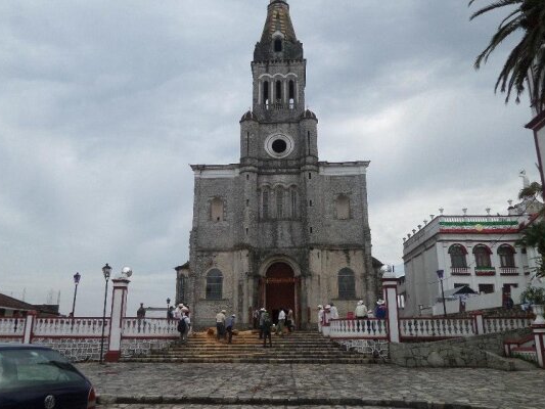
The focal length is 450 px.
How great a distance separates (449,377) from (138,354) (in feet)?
39.7

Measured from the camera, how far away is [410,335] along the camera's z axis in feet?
57.9

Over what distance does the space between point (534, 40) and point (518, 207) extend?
2610 cm

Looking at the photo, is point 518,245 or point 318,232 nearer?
point 318,232

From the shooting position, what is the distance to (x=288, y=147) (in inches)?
1245

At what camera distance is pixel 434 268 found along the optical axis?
35.2 meters

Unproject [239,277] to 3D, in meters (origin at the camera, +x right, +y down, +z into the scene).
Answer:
(-2.04, 4.55, 28.09)

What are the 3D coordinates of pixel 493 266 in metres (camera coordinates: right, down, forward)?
(16.76, 4.70, 34.61)

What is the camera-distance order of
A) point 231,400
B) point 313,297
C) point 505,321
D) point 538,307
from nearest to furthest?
1. point 231,400
2. point 538,307
3. point 505,321
4. point 313,297

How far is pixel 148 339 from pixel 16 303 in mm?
21585

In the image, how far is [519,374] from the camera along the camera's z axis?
1211cm

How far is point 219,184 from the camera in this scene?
1208 inches

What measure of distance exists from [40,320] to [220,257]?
12.5m

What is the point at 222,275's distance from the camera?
28777 mm

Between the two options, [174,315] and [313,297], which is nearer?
[174,315]

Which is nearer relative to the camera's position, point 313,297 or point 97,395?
point 97,395

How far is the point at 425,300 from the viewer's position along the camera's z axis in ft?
121

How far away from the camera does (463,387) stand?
1009 centimetres

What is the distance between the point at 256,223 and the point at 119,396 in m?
20.7

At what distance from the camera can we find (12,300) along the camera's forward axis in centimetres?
3546

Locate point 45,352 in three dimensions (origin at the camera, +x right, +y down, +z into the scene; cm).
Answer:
(-263, 171, 519)

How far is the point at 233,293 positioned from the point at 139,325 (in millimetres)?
10072

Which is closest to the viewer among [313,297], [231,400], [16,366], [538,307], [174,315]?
[16,366]
